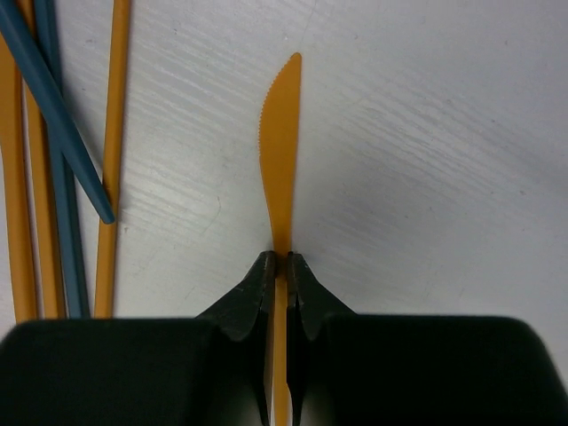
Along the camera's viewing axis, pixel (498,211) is 0.139 meters out.
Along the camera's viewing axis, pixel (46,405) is 0.029 meters out.
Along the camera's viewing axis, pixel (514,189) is 0.136 meters out.
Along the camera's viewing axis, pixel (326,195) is 0.138 meters out.
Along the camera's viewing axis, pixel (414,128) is 0.128 meters out.
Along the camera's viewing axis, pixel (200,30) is 0.117 meters out.
